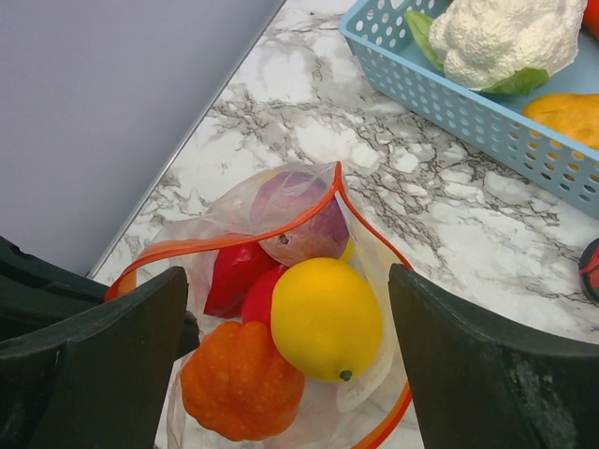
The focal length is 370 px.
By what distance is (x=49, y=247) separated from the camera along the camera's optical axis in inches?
18.55

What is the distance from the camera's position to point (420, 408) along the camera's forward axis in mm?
112

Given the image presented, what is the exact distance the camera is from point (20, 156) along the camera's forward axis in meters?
0.409

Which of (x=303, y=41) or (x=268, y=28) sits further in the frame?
(x=268, y=28)

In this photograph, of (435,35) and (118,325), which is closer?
(118,325)

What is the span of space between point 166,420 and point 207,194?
248mm

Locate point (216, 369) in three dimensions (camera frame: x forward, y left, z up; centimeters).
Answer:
(22.6, 5.3, -8.8)

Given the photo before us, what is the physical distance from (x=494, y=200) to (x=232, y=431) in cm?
27.0

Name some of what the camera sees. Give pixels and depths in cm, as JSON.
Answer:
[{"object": "yellow lemon", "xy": [326, 318], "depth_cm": 19.7}, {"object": "orange pumpkin", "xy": [239, 384], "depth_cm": 21.9}]

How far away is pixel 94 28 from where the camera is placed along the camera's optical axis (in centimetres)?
41.5

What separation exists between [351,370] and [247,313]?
10.4cm

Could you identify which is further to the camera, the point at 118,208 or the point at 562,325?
the point at 118,208

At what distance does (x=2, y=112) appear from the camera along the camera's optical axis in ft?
1.254

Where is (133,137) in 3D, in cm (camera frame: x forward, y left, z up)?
(49.8, 23.0, 12.1)

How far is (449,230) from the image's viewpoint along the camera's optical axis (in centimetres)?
31.7

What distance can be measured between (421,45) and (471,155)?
0.122 meters

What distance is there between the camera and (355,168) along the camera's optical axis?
0.379 metres

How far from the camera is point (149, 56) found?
1.548 feet
